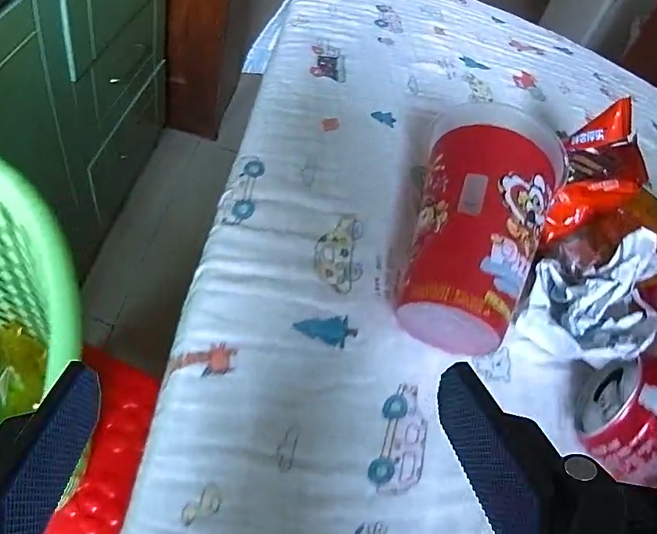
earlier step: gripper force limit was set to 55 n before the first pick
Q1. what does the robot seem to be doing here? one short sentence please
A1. it seems to be clearing trash off a covered table.

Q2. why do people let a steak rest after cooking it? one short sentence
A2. resting helps the meat hold on to its juices when you cut it.

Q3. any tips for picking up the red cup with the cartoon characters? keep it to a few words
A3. grip gently, don't crush it

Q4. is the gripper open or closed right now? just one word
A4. open

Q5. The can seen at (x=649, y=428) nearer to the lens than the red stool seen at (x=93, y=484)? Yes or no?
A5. Yes

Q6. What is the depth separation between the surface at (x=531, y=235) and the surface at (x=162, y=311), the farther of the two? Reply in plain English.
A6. With the surface at (x=531, y=235) set to zero depth, the surface at (x=162, y=311) sits at 31.0 inches.

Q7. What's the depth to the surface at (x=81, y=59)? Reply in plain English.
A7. Relative to the camera, the surface at (x=81, y=59) sits at a depth of 24.9 inches.

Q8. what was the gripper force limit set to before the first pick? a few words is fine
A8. 55 n

